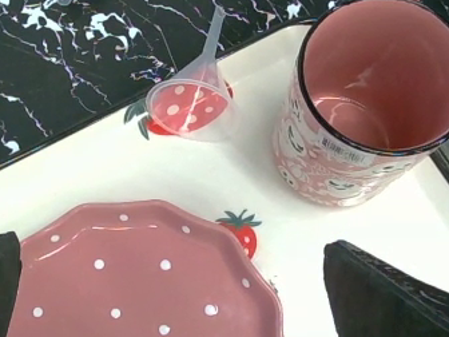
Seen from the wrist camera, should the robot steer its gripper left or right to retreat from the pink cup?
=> Left.
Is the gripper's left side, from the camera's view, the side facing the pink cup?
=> No.
